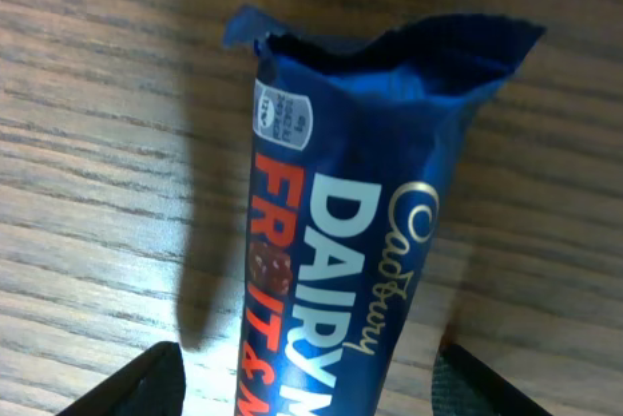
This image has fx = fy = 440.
how much do i slide the jaws over and up or down so they're lined up on the packet
[cm]
Answer: right by 0.9; up by 6.0
